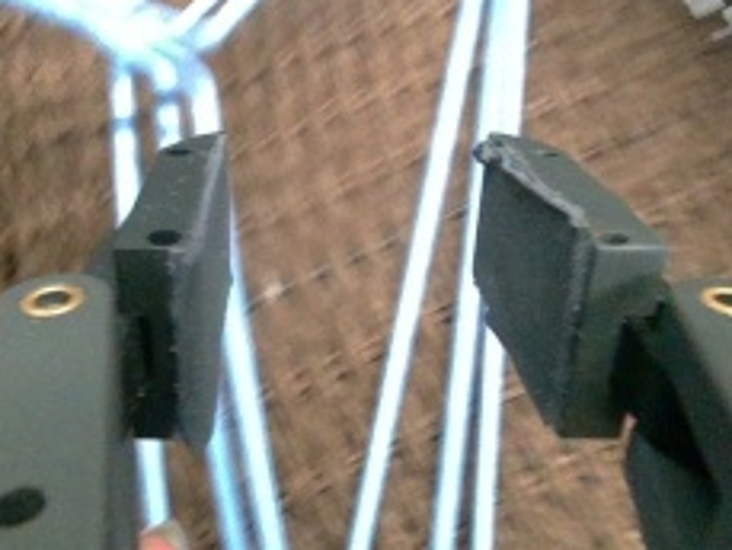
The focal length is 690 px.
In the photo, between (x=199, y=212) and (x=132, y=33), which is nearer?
(x=199, y=212)

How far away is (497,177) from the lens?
108 millimetres

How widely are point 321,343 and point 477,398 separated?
46mm

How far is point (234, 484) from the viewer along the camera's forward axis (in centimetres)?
18.5

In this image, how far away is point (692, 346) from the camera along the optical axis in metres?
0.072

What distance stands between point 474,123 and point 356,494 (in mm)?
119

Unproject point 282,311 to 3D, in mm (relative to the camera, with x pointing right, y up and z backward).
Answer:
(-25, -11, -200)

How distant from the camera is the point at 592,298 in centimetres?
8.4

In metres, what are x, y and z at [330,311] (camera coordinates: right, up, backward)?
(-0.011, -0.011, -0.201)

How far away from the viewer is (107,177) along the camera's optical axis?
0.208m

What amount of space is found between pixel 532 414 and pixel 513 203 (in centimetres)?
10.9

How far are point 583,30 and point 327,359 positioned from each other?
0.143 m

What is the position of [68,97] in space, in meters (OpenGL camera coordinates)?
(-0.097, 0.058, -0.216)

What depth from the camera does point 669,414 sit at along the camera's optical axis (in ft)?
0.252

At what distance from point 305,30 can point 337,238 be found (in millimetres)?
76

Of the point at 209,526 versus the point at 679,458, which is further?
the point at 209,526

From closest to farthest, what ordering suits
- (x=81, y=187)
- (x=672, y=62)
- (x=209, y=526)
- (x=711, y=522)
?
(x=711, y=522)
(x=209, y=526)
(x=81, y=187)
(x=672, y=62)

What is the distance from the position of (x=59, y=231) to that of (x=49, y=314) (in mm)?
144

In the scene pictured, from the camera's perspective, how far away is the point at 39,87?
216mm

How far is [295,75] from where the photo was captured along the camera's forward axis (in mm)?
225

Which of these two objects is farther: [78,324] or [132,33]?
[132,33]

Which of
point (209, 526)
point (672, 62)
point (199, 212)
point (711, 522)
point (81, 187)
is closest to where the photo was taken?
point (711, 522)

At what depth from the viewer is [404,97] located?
226 mm
